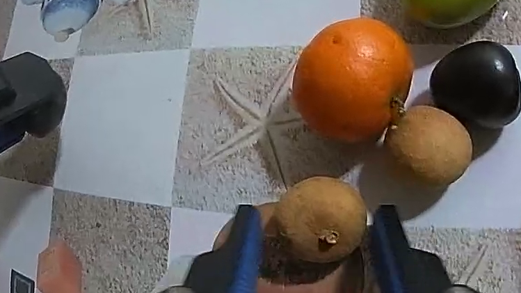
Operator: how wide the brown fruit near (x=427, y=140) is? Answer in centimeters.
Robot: 2.4 cm
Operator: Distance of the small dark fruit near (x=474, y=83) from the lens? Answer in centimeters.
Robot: 11.3 cm
